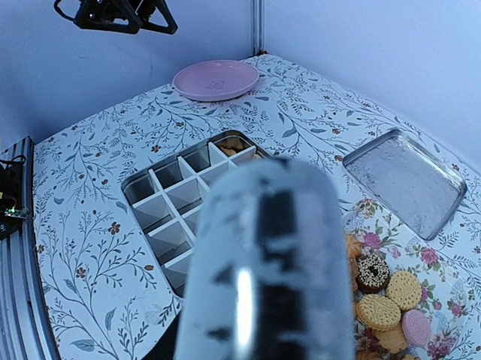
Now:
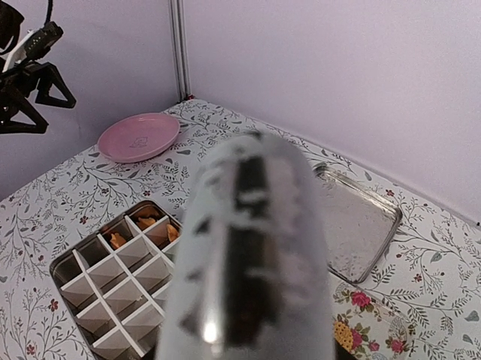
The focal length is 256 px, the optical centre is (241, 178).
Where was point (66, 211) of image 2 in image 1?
[136, 139]
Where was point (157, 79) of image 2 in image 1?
[233, 31]
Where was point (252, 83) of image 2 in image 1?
[331, 44]
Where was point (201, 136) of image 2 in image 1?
[279, 86]
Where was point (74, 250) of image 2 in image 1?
[150, 169]
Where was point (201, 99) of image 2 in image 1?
[275, 55]
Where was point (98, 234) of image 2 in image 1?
[179, 156]
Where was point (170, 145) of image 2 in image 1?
[248, 91]
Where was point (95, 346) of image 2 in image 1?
[166, 266]
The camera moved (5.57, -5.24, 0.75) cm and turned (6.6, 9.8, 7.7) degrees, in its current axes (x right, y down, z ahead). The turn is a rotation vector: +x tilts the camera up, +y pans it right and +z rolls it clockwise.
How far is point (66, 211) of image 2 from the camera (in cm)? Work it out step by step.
Same point in image 1: (136, 139)
Lens distortion: too large to triangulate
Depth ≈ 39.9 cm
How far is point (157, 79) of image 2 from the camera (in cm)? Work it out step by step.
Same point in image 1: (233, 31)
Lens distortion: too large to triangulate
Depth ≈ 70.6 cm
